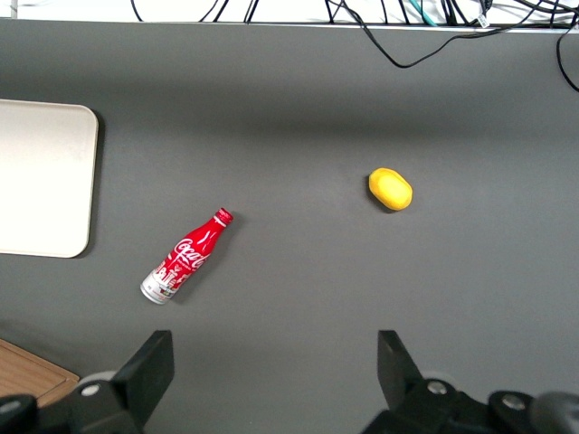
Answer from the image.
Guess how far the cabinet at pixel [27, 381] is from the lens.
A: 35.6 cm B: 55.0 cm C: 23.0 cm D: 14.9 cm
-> B
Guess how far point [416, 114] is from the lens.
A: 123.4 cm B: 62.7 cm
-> B
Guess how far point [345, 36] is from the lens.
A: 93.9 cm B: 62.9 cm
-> B
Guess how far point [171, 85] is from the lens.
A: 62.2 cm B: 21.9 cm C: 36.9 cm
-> A
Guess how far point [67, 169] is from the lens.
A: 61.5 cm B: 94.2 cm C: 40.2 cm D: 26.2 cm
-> A
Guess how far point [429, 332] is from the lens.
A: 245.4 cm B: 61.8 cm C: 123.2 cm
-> B
